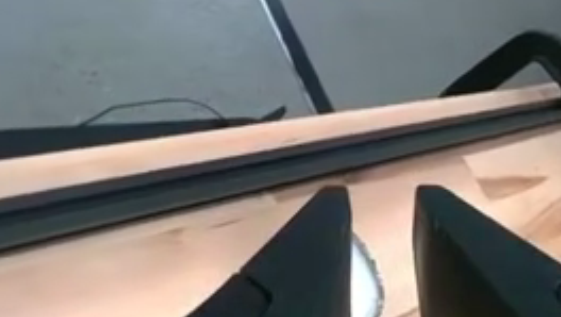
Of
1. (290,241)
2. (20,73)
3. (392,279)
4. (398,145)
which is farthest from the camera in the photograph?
(20,73)

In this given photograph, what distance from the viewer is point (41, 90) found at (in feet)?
4.55

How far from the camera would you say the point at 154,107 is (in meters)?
1.51

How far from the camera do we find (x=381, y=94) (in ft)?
6.50

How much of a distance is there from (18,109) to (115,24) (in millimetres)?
341

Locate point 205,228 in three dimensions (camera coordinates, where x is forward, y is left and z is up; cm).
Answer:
(38.2, 4.0, -3.7)

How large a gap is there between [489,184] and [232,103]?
44.95 inches

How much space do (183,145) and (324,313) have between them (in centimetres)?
33.6

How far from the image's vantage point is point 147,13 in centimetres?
164.5

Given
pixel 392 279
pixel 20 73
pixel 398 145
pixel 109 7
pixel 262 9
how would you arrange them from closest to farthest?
pixel 392 279, pixel 398 145, pixel 20 73, pixel 109 7, pixel 262 9

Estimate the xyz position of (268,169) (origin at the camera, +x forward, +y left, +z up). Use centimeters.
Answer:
(41.3, 0.6, -0.6)

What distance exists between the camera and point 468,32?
2449 millimetres

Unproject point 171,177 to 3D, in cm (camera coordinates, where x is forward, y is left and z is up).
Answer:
(36.8, 5.7, -0.9)

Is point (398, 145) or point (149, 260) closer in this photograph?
point (149, 260)

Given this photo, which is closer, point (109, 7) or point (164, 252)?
point (164, 252)

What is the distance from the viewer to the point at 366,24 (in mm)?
2120

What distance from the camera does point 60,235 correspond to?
32.6 centimetres

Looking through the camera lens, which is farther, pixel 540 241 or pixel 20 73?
pixel 20 73

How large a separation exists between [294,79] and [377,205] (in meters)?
1.36

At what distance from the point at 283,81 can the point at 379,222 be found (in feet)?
4.43

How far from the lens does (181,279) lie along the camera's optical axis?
0.36 meters

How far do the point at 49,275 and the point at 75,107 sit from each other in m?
1.14

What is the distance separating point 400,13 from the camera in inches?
89.05
